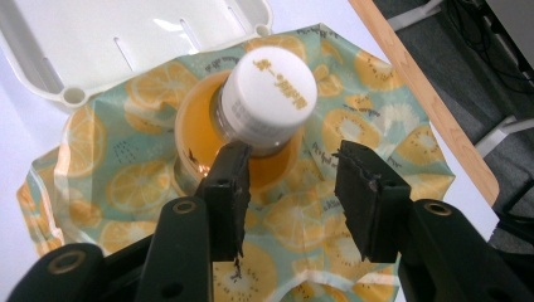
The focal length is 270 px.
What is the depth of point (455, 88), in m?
1.353
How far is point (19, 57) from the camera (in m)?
0.192
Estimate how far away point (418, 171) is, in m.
0.201
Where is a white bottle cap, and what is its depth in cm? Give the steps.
Pixel: (270, 91)
Opposite edges: (234, 68), (300, 125)
Span in the image = √((300 − 234)² + (125 − 68)²) = 87 px
Actual span ≈ 2.6 cm
Distance from the camera = focal length × actual span ÷ span in the image = 270 × 2.6 ÷ 87 = 8.1 cm
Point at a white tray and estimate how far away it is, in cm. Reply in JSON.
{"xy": [78, 44], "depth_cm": 22.9}
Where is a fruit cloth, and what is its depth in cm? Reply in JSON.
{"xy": [97, 189], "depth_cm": 18.1}
